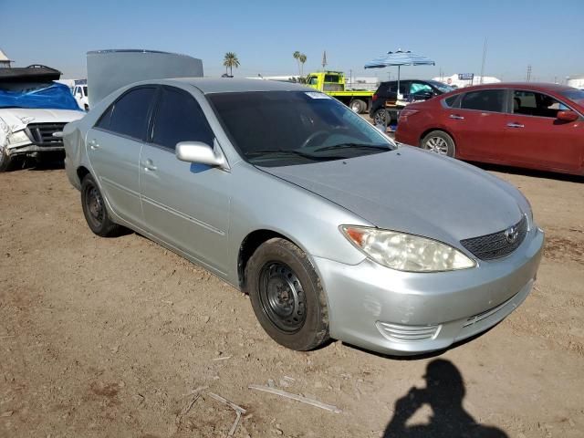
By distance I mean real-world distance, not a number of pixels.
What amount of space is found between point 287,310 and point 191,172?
116 centimetres

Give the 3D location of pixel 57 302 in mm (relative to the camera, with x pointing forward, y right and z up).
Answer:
(3414, -1713, -609)

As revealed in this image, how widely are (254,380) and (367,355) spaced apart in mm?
699

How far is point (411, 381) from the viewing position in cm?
252

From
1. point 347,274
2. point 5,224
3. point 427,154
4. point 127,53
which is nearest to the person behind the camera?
point 347,274

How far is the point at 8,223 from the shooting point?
5.27 m

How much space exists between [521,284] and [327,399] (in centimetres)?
128

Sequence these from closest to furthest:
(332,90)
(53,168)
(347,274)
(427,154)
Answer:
(347,274), (427,154), (53,168), (332,90)

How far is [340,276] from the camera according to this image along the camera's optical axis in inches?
92.3

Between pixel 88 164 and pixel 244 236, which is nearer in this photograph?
pixel 244 236

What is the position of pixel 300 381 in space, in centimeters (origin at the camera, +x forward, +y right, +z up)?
(253, 5, -88)

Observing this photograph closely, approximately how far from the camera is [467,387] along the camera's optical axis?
2465mm

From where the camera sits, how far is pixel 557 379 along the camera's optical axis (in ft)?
8.26

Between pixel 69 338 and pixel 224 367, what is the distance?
1.06 m

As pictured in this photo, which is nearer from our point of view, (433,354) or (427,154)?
(433,354)

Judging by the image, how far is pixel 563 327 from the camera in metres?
3.02

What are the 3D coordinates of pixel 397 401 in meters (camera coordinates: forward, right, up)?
(2.37, 0.53, -0.93)

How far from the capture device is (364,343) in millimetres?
2414

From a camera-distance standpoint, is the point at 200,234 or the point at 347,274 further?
the point at 200,234

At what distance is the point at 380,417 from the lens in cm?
227

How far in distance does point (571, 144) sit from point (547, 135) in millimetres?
346

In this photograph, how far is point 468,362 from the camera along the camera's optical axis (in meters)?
2.67

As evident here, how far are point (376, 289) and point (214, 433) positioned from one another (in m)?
1.01
